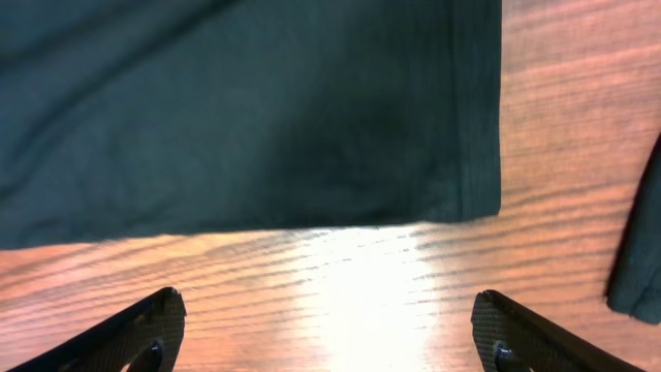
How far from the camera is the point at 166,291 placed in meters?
0.087

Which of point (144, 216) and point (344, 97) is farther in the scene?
point (144, 216)

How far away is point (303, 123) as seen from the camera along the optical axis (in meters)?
0.165

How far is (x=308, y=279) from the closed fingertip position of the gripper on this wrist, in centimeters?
10.9

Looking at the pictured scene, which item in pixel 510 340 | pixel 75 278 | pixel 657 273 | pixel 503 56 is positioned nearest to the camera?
pixel 510 340

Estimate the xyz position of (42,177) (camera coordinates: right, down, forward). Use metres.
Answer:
(-0.166, -0.004, 0.193)

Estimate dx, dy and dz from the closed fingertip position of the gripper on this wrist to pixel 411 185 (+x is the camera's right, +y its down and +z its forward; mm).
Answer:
(43, -34, 76)

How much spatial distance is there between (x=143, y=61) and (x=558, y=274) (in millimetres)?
242

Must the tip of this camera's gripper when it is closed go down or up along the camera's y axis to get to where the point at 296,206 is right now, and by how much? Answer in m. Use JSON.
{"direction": "up", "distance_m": 0.023}

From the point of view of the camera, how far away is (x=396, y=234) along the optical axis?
0.599 ft

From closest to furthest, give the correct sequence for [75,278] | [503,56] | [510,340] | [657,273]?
[510,340], [503,56], [657,273], [75,278]

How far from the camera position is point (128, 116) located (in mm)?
173

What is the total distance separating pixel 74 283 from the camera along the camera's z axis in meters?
0.223

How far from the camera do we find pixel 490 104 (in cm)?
15.2

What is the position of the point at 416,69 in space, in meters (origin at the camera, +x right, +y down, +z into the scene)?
(0.040, -0.051, 0.150)

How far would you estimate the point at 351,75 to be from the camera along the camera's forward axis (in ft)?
0.505

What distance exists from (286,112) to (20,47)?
13.7cm

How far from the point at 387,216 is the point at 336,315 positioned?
76 mm

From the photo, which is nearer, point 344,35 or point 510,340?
point 510,340

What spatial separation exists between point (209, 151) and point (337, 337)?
0.461 feet

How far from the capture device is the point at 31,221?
20.6 centimetres

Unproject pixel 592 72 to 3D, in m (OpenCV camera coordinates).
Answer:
(0.114, -0.048, 0.142)

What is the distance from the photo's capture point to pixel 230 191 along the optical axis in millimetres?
183

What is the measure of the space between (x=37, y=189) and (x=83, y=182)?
0.032m

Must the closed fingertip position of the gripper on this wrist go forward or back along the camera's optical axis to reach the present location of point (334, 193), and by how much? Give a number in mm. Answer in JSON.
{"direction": "forward", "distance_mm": 82}

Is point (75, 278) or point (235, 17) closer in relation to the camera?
point (235, 17)

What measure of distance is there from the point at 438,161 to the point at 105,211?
191mm
